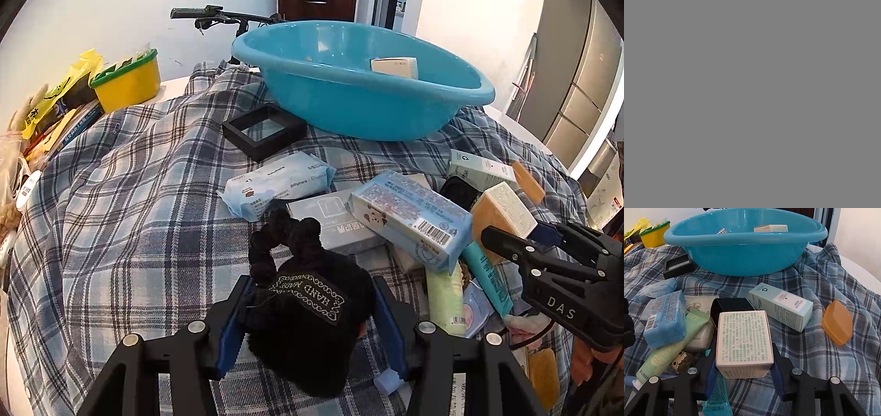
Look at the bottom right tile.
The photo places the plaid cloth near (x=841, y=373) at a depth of 9.7cm.
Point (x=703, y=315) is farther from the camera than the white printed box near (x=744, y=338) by 4.6cm.
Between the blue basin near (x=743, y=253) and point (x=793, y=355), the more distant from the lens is the blue basin near (x=743, y=253).
